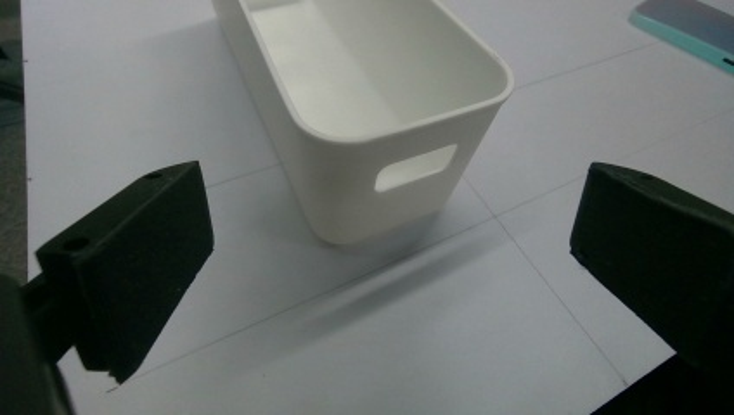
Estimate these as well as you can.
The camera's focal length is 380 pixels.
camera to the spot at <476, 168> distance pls Looks like 25.5 centimeters.
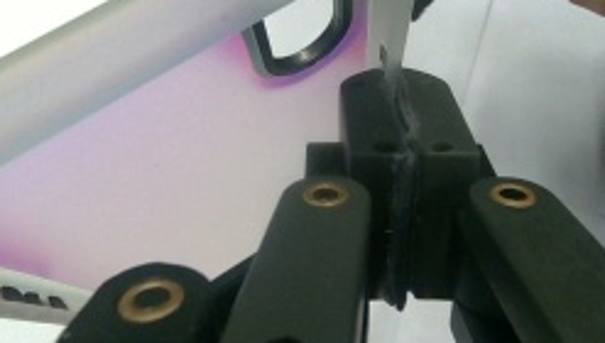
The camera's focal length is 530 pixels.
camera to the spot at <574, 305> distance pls Looks like 5.8 centimeters.
